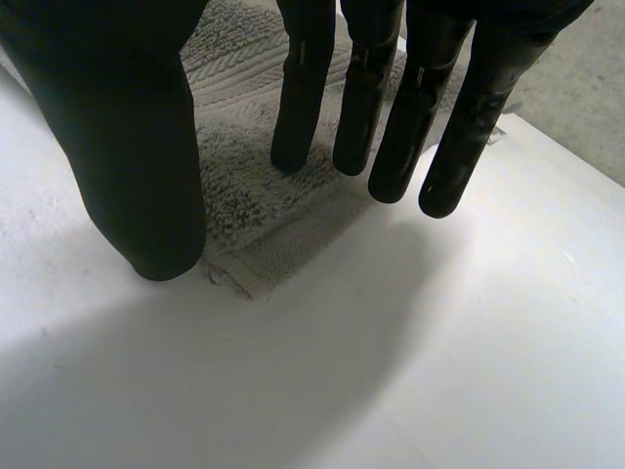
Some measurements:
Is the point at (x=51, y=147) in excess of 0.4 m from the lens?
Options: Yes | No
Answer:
No
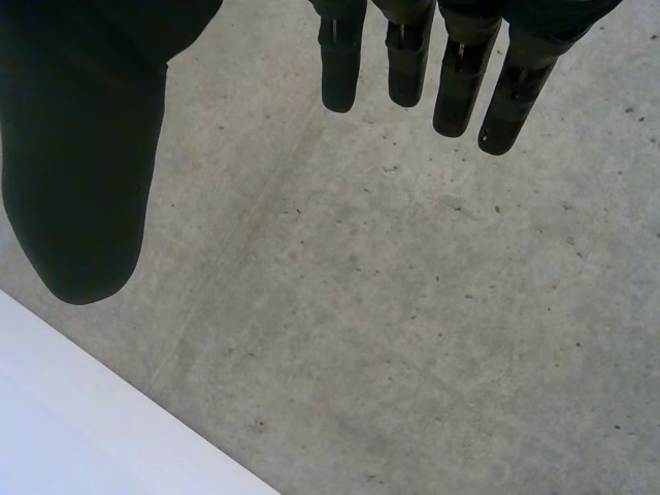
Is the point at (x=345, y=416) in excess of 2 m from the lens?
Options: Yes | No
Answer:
No
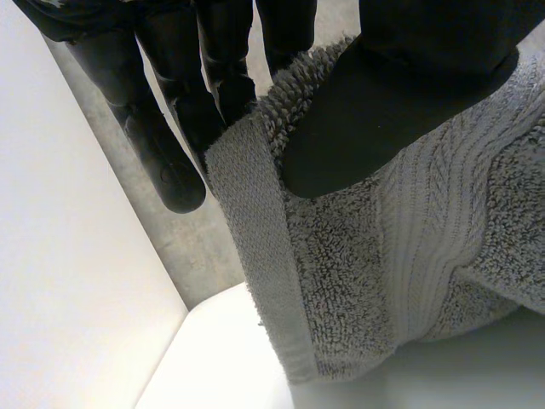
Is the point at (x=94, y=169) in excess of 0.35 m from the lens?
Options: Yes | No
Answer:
Yes
